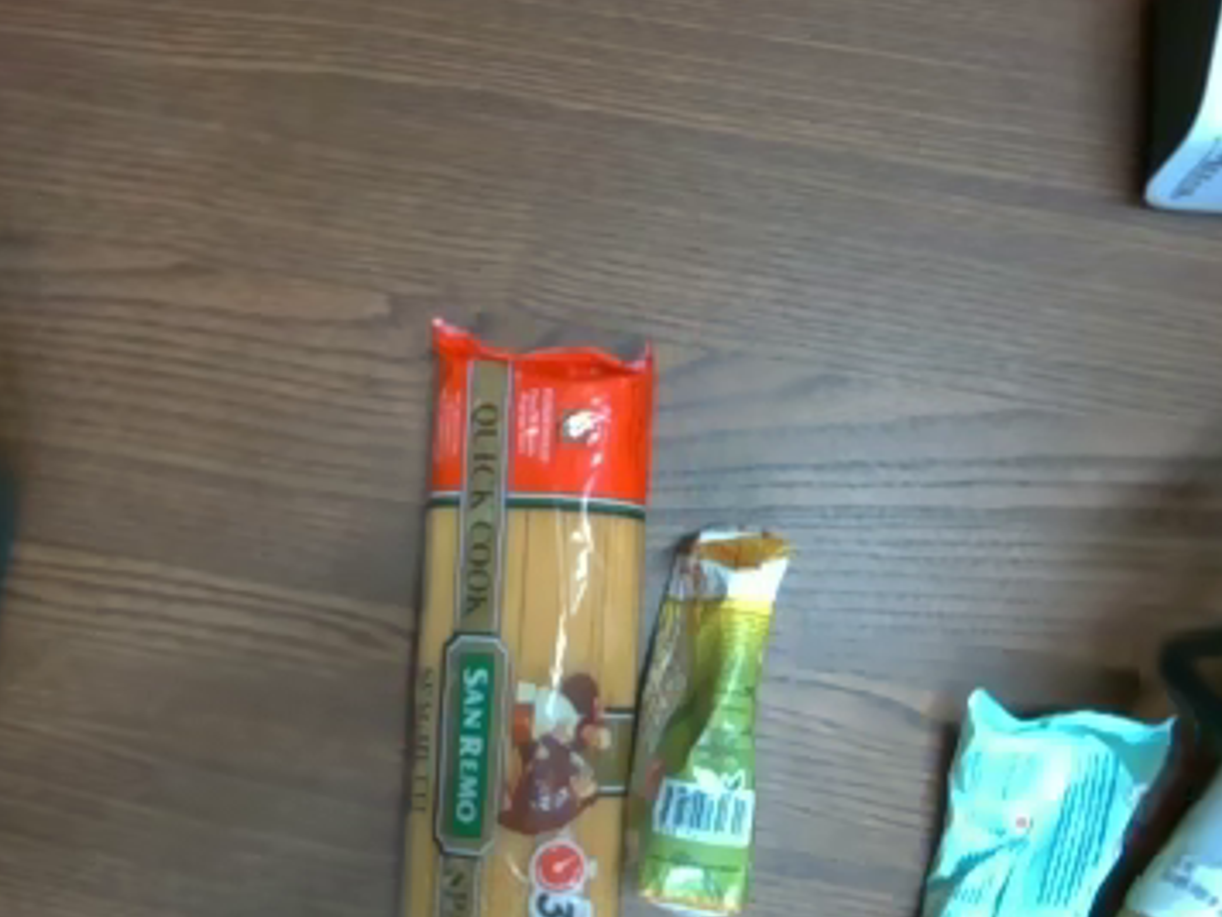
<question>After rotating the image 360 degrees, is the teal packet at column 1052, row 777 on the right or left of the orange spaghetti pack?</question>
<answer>right</answer>
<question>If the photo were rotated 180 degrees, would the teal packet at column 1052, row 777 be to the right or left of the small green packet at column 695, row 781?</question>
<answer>left</answer>
